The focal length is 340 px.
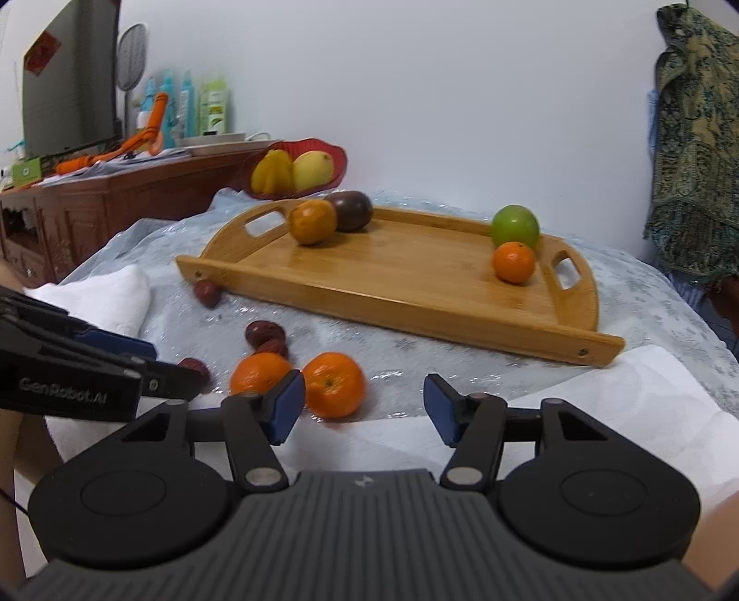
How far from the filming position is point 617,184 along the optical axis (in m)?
0.603

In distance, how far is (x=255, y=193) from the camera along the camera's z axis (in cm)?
58.8

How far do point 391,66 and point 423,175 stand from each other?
0.282 metres

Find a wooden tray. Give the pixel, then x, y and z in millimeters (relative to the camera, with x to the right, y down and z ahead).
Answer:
(415, 286), at (42, -7, 291)

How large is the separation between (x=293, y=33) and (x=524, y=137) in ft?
2.127

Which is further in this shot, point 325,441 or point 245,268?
point 245,268

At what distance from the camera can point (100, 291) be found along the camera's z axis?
9.52 inches

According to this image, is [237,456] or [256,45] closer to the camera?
[237,456]

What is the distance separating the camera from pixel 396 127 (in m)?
0.742

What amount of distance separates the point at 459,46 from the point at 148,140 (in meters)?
0.686

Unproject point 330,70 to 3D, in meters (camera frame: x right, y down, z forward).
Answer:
(-0.091, -0.562, 0.729)

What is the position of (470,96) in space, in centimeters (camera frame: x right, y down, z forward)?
(23.2, -44.5, 65.4)

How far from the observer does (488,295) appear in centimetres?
28.4

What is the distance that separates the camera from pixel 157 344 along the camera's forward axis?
226 mm

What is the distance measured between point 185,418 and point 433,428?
0.135 meters

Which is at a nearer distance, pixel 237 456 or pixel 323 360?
pixel 237 456

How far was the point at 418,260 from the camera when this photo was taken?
13.59 inches

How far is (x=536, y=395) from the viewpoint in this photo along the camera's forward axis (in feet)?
0.629
